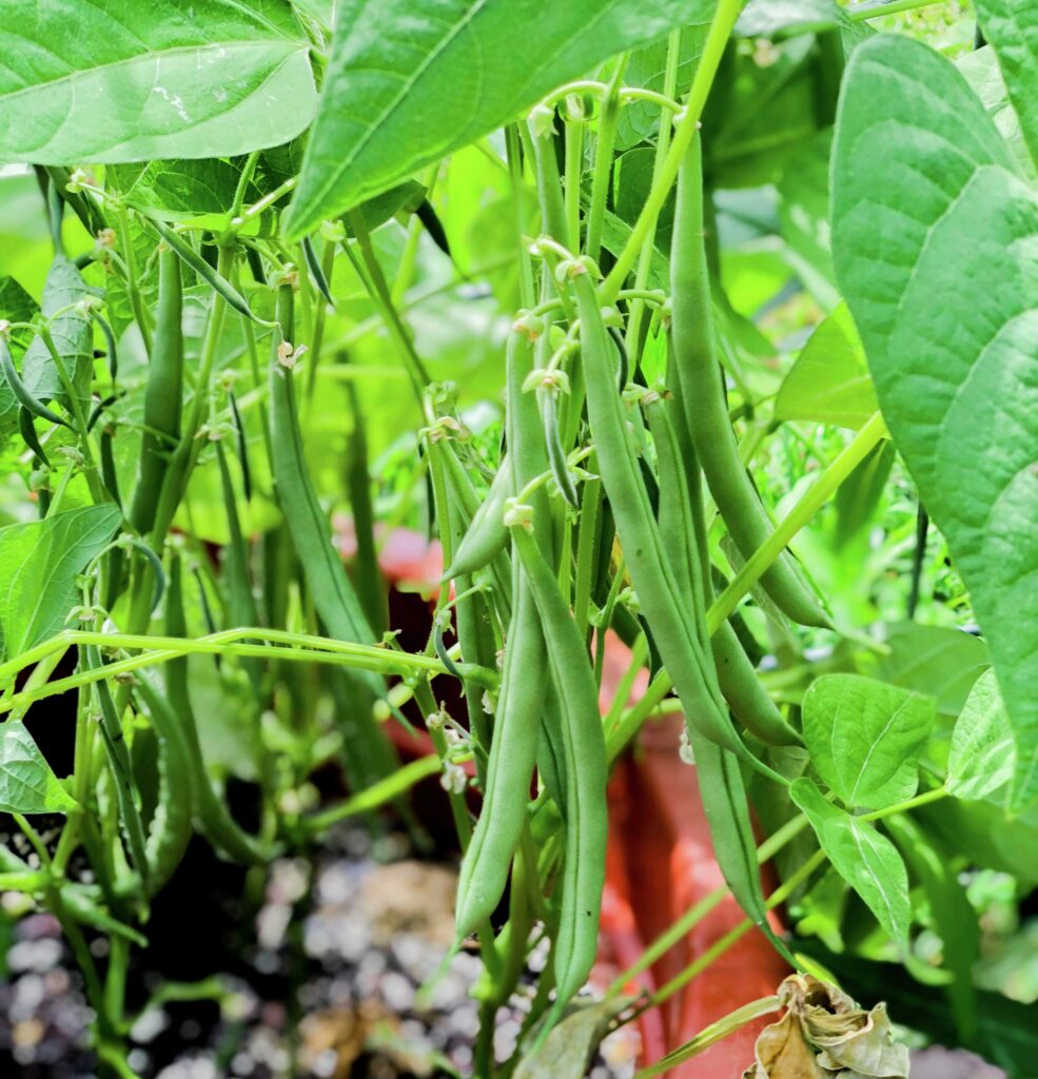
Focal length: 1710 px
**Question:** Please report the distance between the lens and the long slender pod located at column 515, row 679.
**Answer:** 378 mm

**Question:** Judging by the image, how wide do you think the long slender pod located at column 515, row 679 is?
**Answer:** 9 mm

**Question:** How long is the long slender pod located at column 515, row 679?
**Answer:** 132 mm

